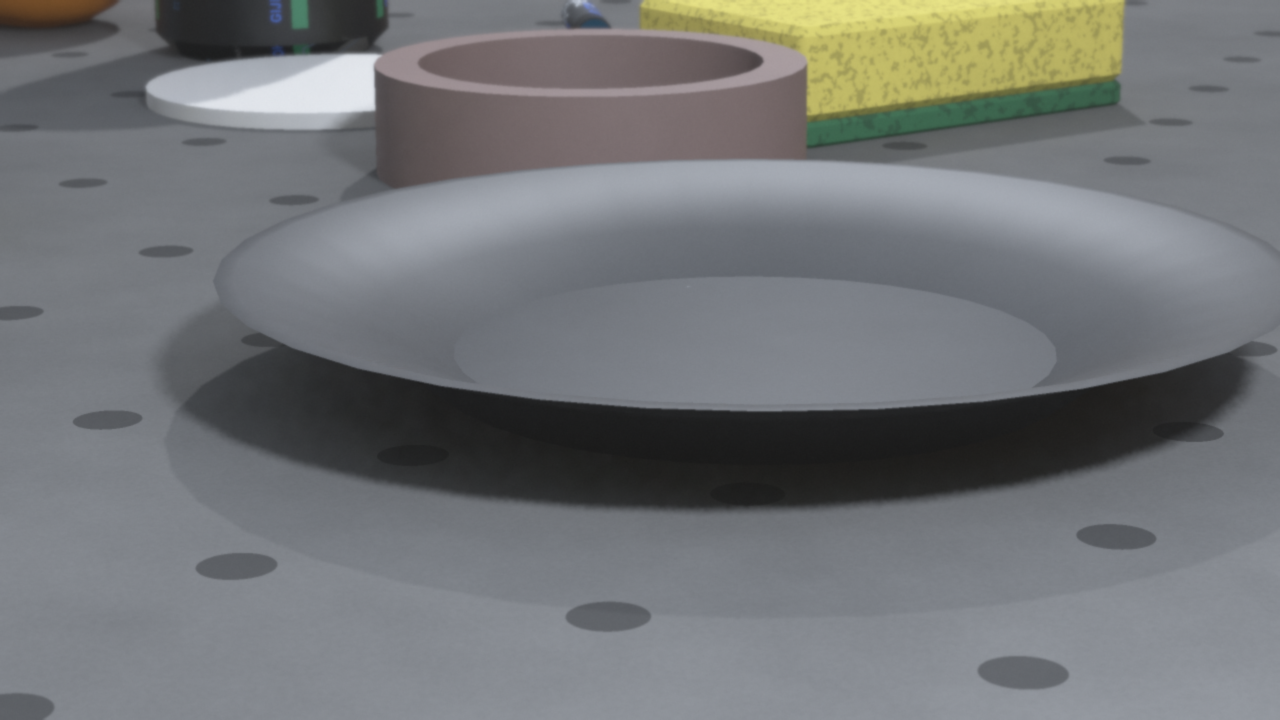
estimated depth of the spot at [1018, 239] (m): 0.48
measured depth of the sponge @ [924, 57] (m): 0.64
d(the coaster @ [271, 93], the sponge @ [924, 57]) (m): 0.16
